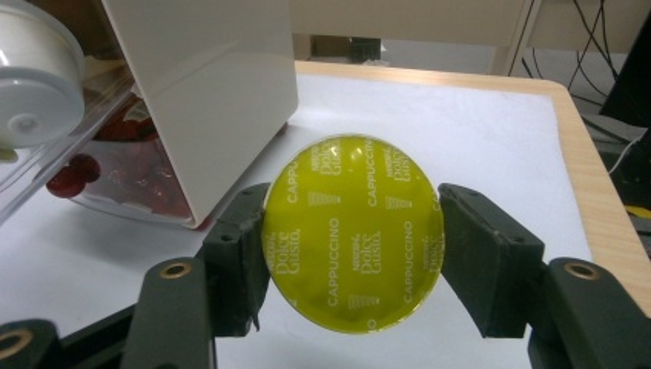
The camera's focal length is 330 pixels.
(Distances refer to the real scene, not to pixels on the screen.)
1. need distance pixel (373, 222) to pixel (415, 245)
1.3 cm.
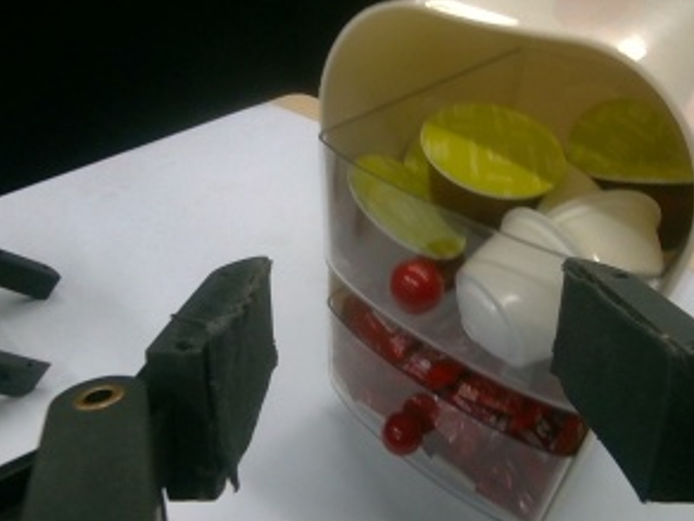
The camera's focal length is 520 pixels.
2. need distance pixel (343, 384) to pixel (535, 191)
13.5 cm.
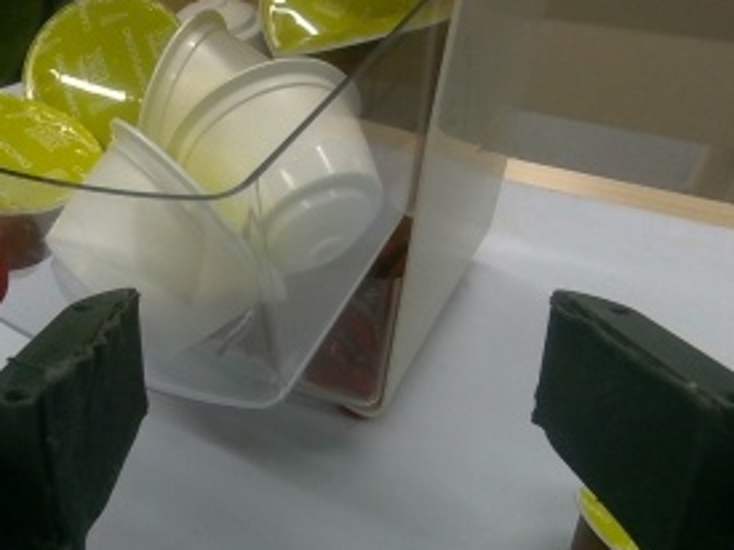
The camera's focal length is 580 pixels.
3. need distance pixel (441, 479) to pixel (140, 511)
10.9 cm.
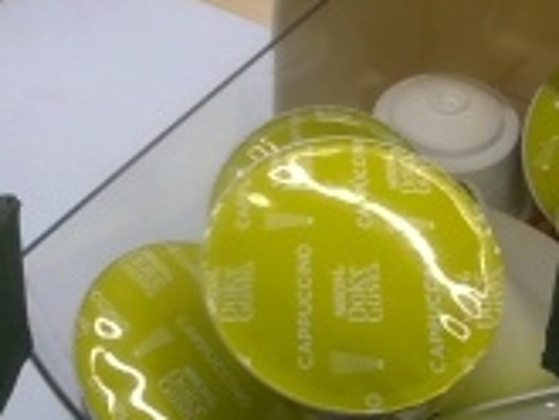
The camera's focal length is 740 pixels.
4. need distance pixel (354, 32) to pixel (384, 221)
8.2 cm.
